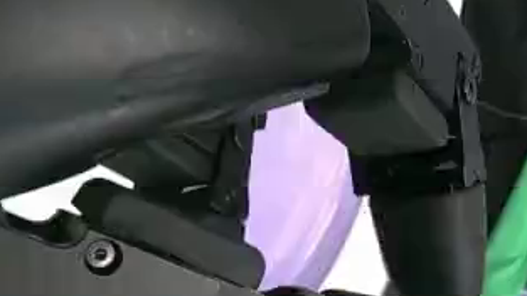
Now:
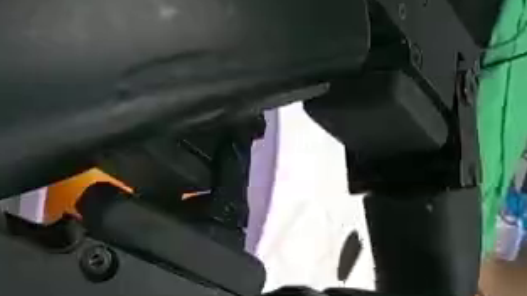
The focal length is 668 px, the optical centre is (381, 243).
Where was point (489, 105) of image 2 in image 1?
out of view
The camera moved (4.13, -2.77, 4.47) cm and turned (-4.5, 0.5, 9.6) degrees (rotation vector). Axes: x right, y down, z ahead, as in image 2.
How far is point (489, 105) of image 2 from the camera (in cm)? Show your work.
Same point in image 1: out of view, so can't triangulate
Estimated depth ≈ 84.8 cm
